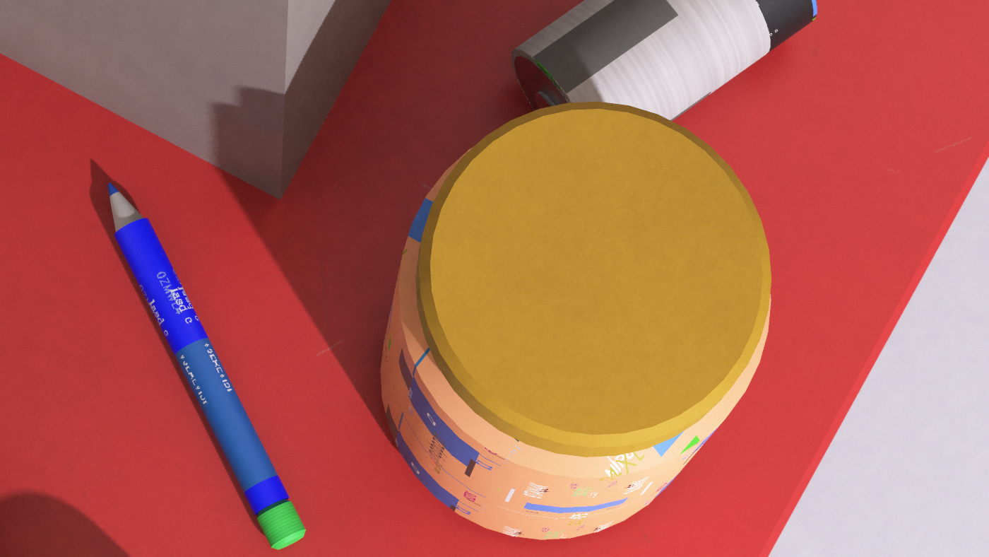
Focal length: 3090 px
### What's the depth to the pen at 205,374, in centimeters?
~66.9 centimeters.

### How distant is the pen at 205,374 from pixel 176,399, in centimeters?
~1.1 centimeters.

### Would pixel 329,106 be more than 100 centimeters from the camera in this shot? True or false?
False.

### Which is closer to where the photo was taken from, the jar at 573,319 or pixel 228,250?
The jar at 573,319.

### quick q: pixel 378,365 under 100 centimeters from the cam? True or false?
True.

### What distance separates pixel 321,437 from the camera, in centimeters?
~67.6 centimeters.

